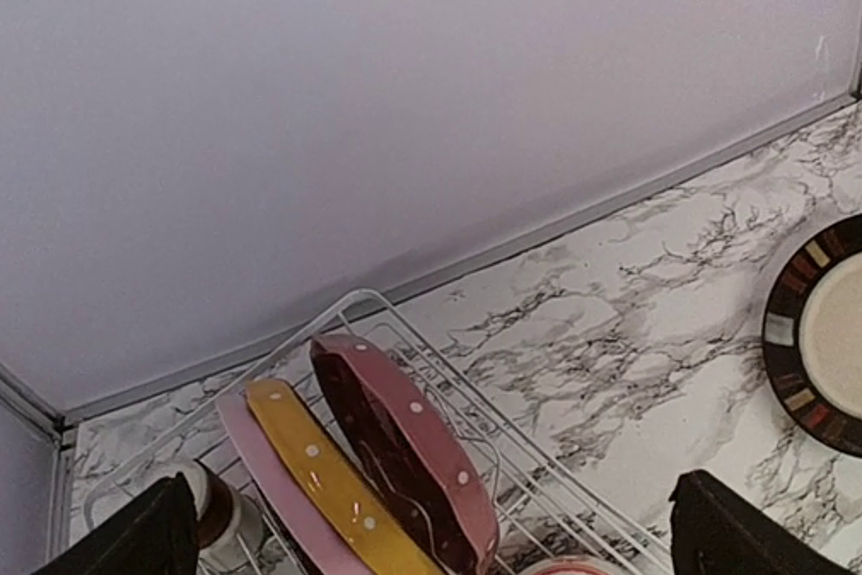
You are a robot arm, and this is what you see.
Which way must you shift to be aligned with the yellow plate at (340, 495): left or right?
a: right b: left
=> b
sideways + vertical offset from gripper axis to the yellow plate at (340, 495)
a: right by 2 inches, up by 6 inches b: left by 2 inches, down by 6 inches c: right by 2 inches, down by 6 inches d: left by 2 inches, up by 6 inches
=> b
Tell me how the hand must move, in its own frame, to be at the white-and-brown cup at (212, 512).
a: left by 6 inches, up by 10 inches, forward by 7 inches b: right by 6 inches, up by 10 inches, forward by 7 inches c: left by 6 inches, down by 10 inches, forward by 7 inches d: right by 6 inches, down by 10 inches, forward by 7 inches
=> c
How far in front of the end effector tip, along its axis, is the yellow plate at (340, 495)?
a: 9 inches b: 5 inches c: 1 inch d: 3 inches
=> b
